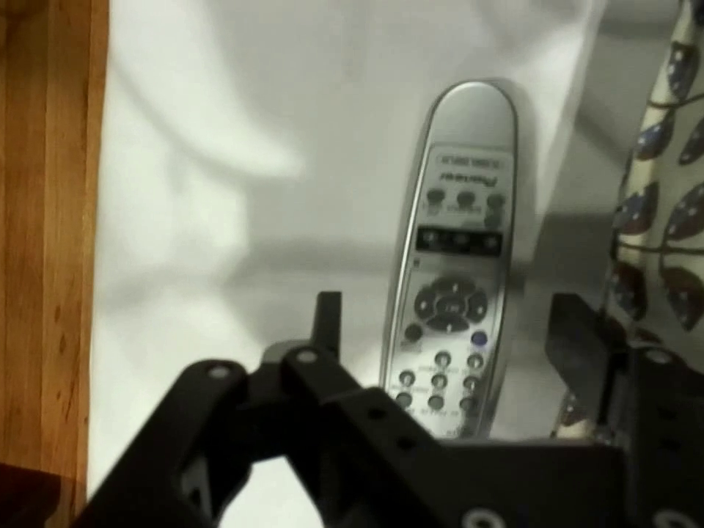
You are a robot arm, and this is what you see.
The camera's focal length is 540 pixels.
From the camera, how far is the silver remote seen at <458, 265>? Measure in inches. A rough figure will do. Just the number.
9

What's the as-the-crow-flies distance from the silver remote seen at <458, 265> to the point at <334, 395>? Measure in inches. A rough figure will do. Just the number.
5

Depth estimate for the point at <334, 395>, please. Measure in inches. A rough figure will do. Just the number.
4

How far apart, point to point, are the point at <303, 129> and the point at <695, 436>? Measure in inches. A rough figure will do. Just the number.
7

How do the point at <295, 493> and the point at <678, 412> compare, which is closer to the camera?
point at <678, 412>

